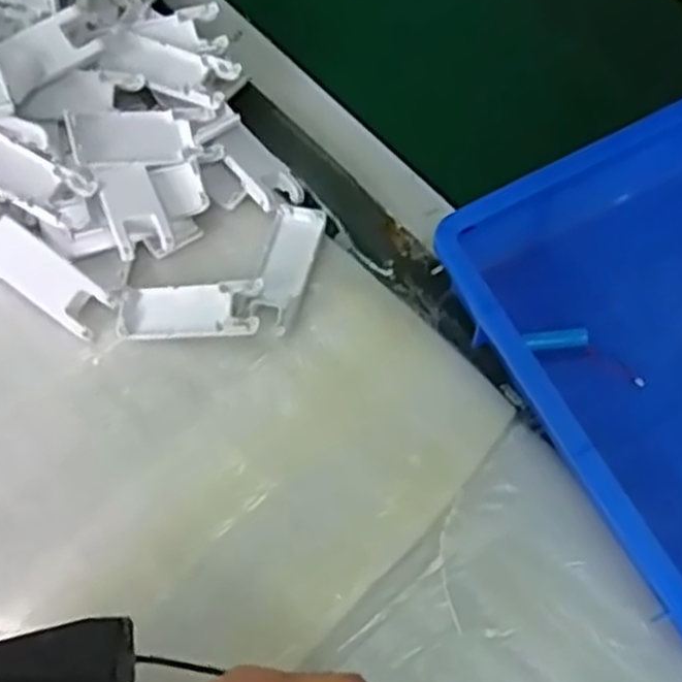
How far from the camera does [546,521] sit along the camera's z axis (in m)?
0.54

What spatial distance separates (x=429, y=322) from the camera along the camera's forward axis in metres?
0.59

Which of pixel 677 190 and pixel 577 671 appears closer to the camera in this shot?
pixel 577 671

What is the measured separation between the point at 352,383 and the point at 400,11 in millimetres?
643

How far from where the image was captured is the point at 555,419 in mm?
503

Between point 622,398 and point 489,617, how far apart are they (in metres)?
0.18

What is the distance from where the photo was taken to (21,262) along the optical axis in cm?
61.7

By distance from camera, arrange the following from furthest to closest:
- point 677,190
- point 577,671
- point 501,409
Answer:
point 677,190 > point 501,409 > point 577,671

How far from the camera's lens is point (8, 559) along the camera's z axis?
1.768 ft

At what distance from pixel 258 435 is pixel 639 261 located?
31.1 cm

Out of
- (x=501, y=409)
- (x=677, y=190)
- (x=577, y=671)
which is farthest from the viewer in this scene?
(x=677, y=190)

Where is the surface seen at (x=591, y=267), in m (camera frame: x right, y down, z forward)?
(0.188, -0.054, 0.604)

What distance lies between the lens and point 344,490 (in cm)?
55.2

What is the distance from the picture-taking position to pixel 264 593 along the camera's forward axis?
1.731 ft

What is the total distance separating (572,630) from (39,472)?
372mm

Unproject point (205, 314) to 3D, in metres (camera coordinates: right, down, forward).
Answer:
(-0.095, -0.017, 0.596)

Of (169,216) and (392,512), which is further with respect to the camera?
(169,216)

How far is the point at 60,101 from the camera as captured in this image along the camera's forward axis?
0.63 m

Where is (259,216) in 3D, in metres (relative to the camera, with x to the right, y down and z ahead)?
(-0.060, -0.092, 0.634)

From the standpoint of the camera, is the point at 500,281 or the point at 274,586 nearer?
the point at 274,586

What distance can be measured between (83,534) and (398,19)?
2.534 ft

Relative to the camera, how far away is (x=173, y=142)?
2.050ft
